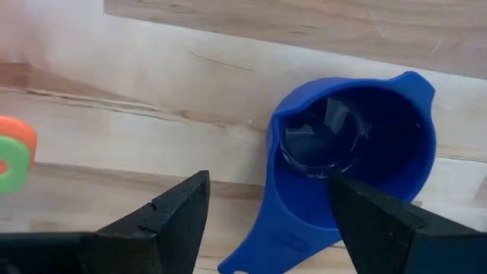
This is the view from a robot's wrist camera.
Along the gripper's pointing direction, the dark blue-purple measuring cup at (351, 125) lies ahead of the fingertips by 46 millimetres.
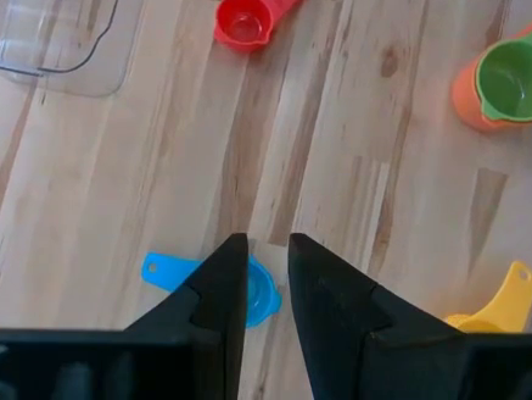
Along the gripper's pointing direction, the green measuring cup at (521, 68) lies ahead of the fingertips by 320 millimetres.
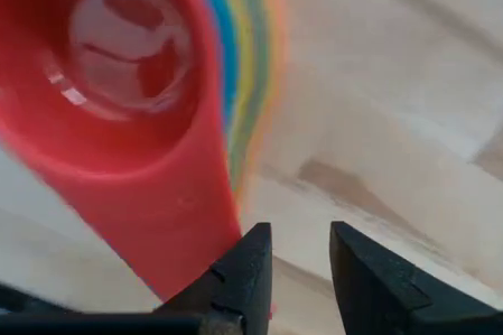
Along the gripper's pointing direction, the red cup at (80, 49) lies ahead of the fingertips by 48 millimetres.
